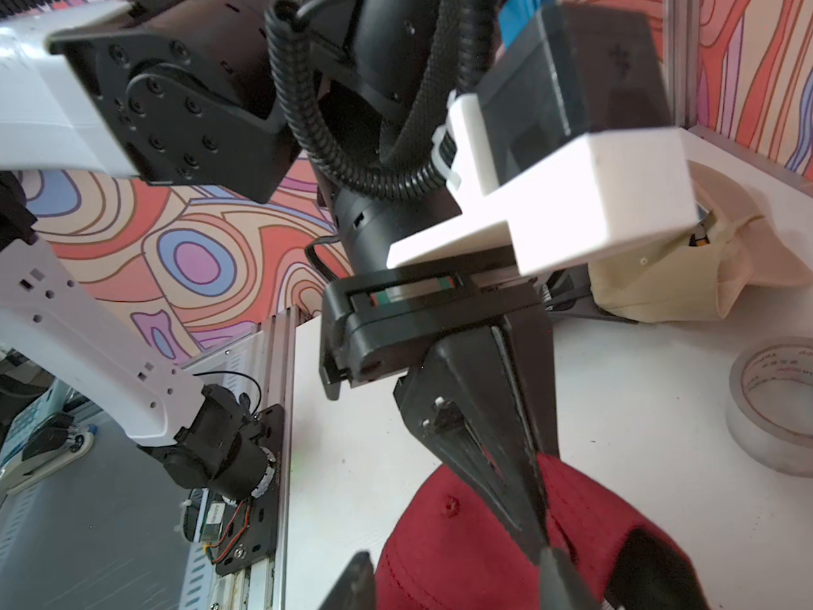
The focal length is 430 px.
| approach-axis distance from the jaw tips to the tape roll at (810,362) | 258 mm |
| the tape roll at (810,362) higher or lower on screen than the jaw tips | Higher |
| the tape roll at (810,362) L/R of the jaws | Right |
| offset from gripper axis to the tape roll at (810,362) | 300 mm right; 102 mm down |
